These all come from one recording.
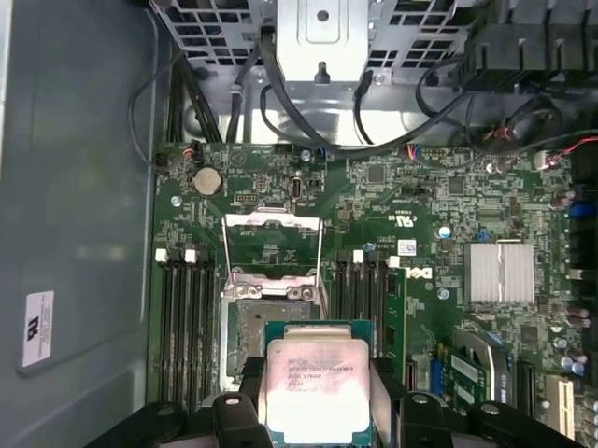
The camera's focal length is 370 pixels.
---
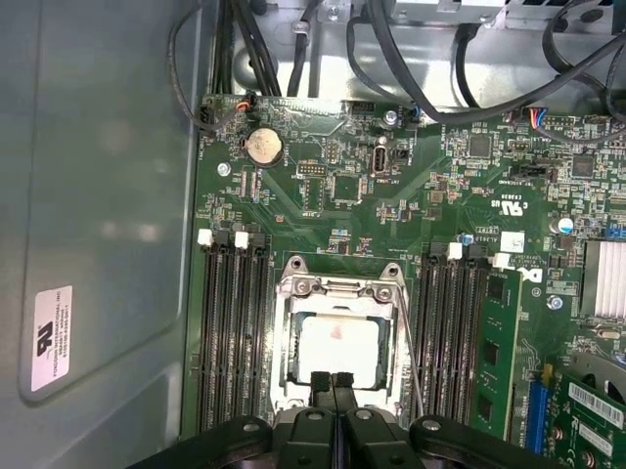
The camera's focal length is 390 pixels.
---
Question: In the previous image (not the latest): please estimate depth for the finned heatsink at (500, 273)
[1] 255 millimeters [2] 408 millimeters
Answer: 1

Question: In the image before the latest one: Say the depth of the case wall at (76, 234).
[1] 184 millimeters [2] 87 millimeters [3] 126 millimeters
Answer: 1

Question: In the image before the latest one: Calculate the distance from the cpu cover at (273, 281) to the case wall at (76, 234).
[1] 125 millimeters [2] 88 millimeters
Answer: 1

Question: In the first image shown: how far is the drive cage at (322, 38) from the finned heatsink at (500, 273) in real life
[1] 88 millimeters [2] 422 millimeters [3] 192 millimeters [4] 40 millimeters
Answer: 3

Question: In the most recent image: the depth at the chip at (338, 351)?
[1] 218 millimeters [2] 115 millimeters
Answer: 1

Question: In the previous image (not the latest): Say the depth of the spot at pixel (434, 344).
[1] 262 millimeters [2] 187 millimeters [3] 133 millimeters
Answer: 1

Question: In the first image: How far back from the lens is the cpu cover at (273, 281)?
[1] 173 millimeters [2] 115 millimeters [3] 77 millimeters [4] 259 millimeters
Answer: 4

